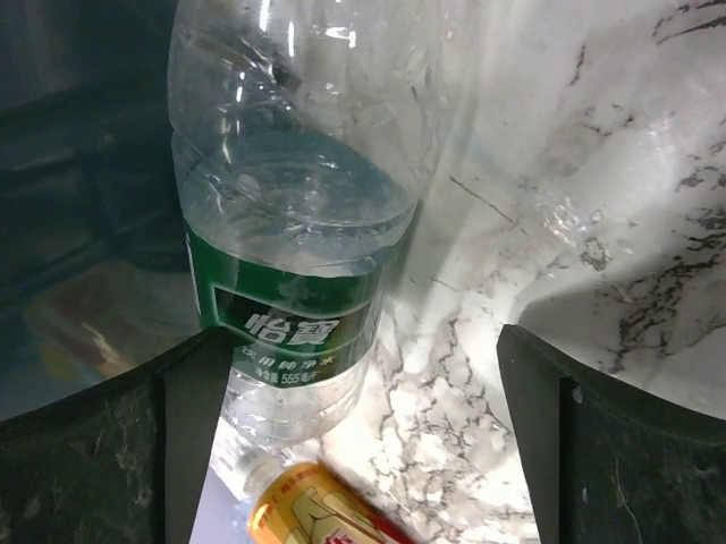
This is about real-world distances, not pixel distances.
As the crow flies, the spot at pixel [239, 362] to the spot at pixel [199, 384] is 2.8 cm.
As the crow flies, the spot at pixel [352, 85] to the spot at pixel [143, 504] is 10.9 cm.
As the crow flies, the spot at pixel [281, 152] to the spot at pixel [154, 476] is 8.0 cm.
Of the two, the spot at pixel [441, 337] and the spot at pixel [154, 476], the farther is the spot at pixel [441, 337].
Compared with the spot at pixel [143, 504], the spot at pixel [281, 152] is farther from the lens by 3.1 cm.
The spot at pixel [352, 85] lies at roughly 13.2 cm from the camera.
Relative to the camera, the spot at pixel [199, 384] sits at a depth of 12.5 cm.
